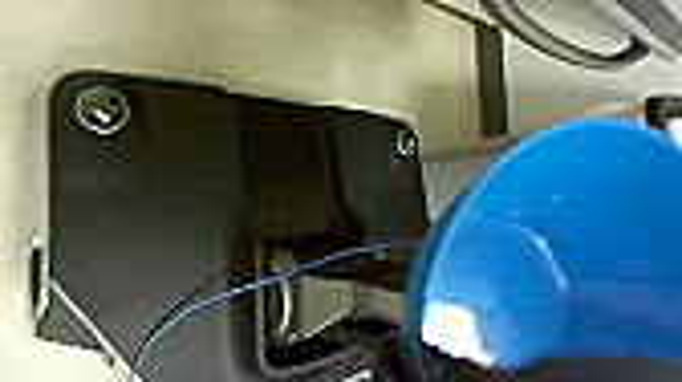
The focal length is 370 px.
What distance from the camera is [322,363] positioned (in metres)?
0.527

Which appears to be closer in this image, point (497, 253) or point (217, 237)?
point (497, 253)

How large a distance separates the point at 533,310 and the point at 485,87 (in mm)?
1403

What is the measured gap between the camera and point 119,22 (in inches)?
27.97

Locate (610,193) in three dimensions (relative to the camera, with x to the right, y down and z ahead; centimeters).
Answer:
(12.6, 0.1, 17.2)

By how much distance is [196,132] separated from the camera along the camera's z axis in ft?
1.646

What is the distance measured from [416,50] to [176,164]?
3.199 feet

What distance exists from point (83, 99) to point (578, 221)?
495 millimetres

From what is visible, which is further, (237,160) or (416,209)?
(416,209)

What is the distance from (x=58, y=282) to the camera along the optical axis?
394 millimetres

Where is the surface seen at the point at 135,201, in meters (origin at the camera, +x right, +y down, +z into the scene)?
(-0.251, 0.012, 0.451)

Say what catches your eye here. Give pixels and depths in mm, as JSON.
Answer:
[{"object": "blue bowl", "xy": [574, 245], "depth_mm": 189}]

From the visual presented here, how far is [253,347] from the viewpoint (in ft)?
1.563

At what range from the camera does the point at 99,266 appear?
1.375ft

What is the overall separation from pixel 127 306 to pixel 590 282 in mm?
451

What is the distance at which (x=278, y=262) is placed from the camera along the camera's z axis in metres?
0.469

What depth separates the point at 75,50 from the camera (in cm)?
66.4

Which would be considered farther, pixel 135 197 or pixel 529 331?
pixel 135 197
